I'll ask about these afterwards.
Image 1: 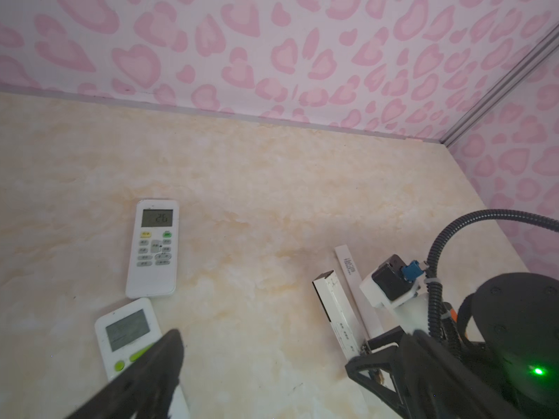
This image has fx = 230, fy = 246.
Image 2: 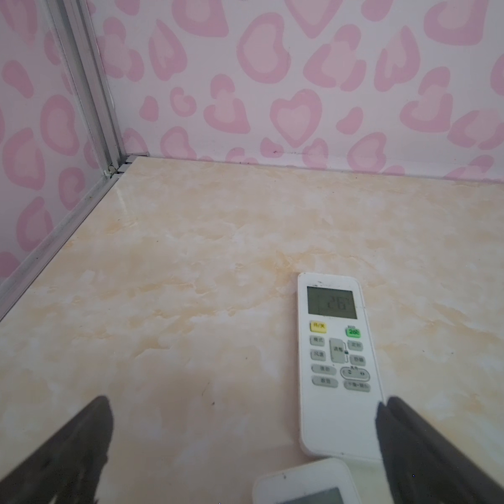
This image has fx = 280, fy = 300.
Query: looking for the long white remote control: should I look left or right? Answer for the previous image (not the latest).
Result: Left
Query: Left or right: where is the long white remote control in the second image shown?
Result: Right
